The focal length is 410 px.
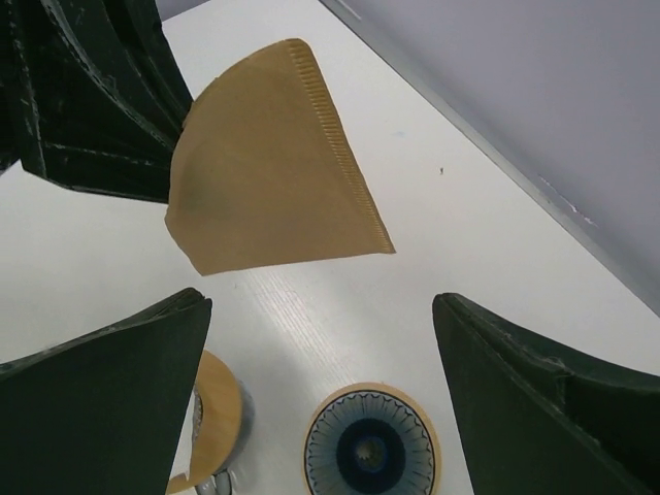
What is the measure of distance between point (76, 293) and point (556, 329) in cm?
58.8

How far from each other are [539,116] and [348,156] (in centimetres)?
46.2

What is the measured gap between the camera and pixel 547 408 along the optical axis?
7.2 cm

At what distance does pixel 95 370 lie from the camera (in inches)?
3.01

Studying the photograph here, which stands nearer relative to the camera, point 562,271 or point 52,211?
point 562,271

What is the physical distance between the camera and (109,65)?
13.4 cm

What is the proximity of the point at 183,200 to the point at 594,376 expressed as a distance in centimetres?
16.7

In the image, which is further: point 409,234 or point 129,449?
point 409,234

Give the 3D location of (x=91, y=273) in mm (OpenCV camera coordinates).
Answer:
(-302, 38, 513)

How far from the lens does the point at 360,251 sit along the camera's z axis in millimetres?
189

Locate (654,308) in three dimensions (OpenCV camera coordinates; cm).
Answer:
(39.7, 7.9, 48.6)

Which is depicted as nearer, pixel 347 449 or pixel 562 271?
pixel 347 449

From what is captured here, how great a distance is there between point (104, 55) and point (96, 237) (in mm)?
468

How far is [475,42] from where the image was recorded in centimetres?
53.3

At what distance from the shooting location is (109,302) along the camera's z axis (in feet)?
1.629

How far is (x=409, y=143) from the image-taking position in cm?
59.0

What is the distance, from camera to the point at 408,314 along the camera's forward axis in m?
0.488
